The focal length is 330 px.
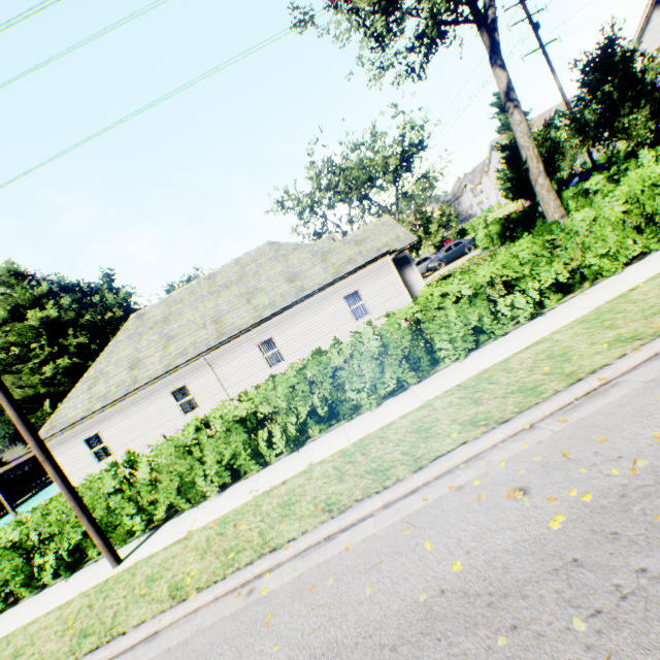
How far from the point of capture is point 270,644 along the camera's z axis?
3.53 metres

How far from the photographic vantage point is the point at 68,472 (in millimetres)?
16844

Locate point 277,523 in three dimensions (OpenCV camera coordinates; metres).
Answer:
(-0.85, 3.14, 5.36)

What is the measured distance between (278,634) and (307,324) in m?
13.8

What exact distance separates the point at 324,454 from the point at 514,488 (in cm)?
388

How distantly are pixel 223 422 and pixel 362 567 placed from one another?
527 centimetres

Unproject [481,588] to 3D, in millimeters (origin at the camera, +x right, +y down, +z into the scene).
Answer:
(1356, 2318, 2961)

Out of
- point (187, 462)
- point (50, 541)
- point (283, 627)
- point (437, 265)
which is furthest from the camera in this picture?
point (437, 265)

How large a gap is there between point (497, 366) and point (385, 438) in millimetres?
2662

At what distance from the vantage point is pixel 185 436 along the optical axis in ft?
25.2

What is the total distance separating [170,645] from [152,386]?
14327 millimetres

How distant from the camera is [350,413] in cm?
773

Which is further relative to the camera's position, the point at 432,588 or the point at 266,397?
the point at 266,397

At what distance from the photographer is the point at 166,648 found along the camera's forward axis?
424 cm

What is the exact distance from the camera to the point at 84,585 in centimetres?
691

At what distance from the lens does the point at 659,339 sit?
15.6ft

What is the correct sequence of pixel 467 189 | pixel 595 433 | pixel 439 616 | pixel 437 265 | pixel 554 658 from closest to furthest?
pixel 554 658 < pixel 439 616 < pixel 595 433 < pixel 437 265 < pixel 467 189

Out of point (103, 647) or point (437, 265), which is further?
point (437, 265)

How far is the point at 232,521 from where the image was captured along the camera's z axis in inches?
244

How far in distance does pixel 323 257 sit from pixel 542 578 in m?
16.6

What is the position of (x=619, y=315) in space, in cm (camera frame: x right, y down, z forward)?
(524, -27, 598)

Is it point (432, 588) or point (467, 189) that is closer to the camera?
point (432, 588)

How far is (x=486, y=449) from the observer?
15.2 ft
